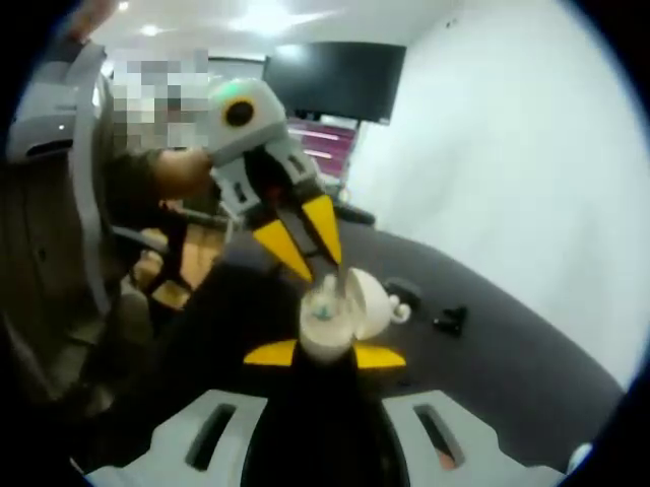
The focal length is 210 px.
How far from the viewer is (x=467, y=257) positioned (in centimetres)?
65.2

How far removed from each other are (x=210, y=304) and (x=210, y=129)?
0.450ft

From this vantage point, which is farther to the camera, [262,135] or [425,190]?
[425,190]

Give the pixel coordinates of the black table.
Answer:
(508, 355)

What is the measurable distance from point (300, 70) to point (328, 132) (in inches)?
12.79

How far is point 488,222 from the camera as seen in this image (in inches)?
22.72

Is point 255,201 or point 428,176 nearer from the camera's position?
point 255,201

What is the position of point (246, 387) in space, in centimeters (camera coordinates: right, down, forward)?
(-2.9, 5.3, 6.3)

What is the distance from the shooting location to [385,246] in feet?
1.797

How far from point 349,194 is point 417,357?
2.135 meters

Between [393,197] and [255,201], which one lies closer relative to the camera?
[255,201]

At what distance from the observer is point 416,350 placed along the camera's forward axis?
0.494ft

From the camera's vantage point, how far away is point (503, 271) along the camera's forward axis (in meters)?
0.488

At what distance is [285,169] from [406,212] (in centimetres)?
106.6

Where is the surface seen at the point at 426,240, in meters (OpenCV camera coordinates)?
(0.464, -0.017, 0.918)

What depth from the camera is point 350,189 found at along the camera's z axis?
2.184 metres

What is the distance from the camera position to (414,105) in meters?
1.112

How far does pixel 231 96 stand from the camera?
0.122m
